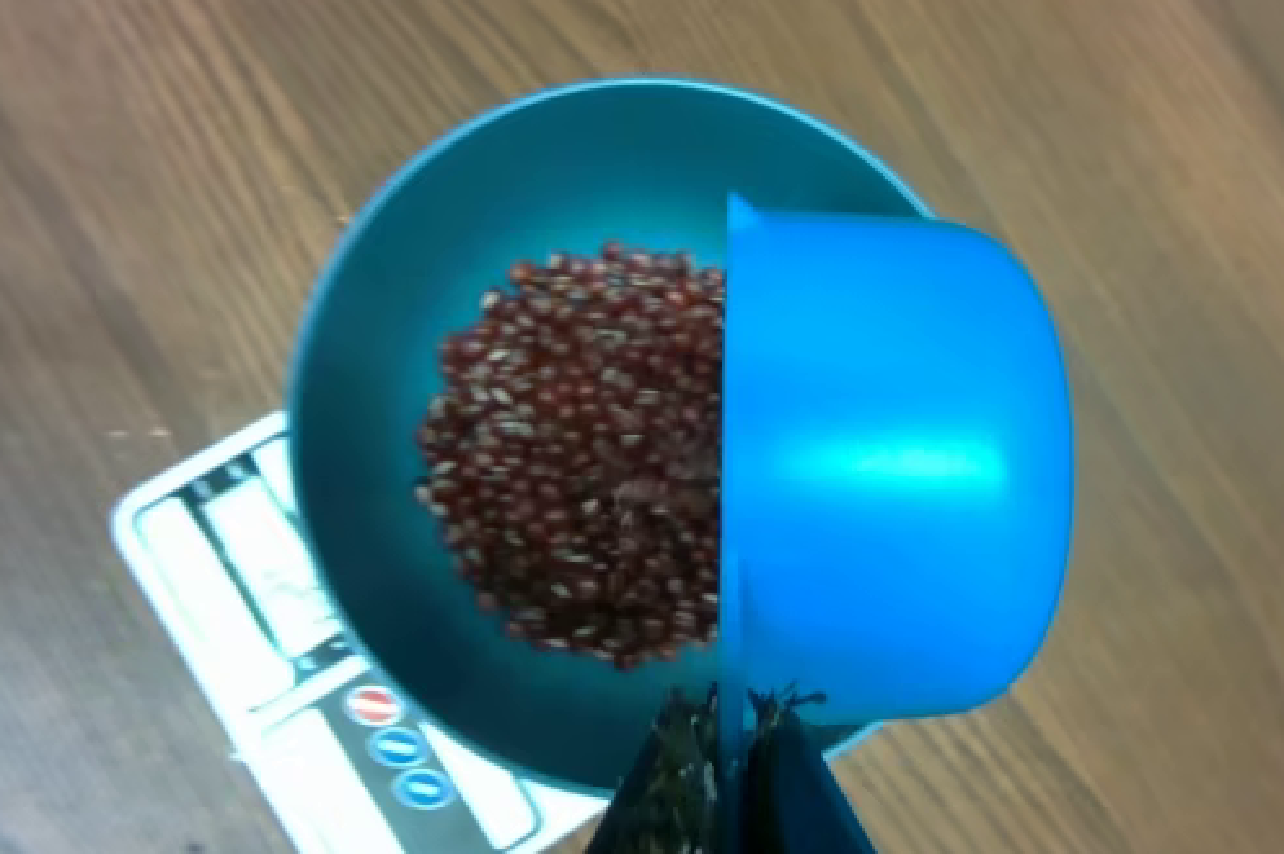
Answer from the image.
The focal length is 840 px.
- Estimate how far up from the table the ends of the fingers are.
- The tips are 19.7 cm up.
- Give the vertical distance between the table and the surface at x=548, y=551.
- It's 5.2 cm up.
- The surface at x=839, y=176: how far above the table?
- Its height is 9.5 cm.
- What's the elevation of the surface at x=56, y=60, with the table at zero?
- Its height is 0.0 cm.
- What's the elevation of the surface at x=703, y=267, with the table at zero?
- Its height is 4.5 cm.
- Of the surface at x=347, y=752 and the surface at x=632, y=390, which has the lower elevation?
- It's the surface at x=347, y=752.
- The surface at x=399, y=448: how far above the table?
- Its height is 5.5 cm.
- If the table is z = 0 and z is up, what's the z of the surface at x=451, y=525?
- Its height is 4.9 cm.
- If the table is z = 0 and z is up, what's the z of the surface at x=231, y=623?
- Its height is 1.5 cm.
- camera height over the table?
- It's 29.3 cm up.
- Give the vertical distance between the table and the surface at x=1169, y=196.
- It's 0.0 cm up.
